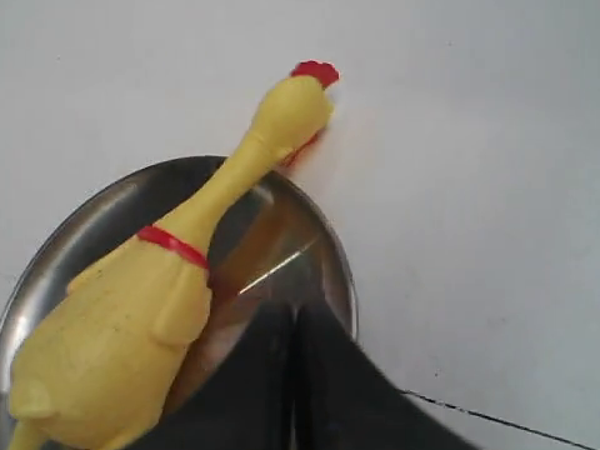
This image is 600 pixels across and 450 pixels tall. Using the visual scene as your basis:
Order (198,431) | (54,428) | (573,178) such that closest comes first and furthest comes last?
(198,431)
(54,428)
(573,178)

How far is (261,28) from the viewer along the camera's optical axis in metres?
0.520

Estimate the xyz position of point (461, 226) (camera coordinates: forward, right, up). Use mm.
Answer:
(390, 101, -1)

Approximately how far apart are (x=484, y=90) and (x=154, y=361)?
0.920ft

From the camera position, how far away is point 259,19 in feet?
1.724

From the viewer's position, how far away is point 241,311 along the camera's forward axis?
40.9cm

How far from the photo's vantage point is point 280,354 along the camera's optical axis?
0.309ft

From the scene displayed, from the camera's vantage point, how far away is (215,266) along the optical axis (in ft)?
1.411

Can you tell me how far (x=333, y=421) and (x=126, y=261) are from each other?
1.036 feet

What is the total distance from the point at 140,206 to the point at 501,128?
265 millimetres

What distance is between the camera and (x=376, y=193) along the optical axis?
419 millimetres

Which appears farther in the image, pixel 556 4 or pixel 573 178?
pixel 556 4

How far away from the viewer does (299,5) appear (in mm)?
518

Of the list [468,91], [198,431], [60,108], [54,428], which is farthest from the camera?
[60,108]

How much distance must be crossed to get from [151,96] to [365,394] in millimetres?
484

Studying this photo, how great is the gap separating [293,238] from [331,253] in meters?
0.033

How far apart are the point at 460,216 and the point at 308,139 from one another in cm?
11.7

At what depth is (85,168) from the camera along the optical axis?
20.22 inches

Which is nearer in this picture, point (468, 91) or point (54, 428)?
point (54, 428)

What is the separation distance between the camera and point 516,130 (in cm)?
40.7

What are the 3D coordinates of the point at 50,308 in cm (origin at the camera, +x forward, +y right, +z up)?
(45.0, -18.2, -6.1)

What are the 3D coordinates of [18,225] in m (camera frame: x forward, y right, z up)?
(0.510, -0.234, 0.000)
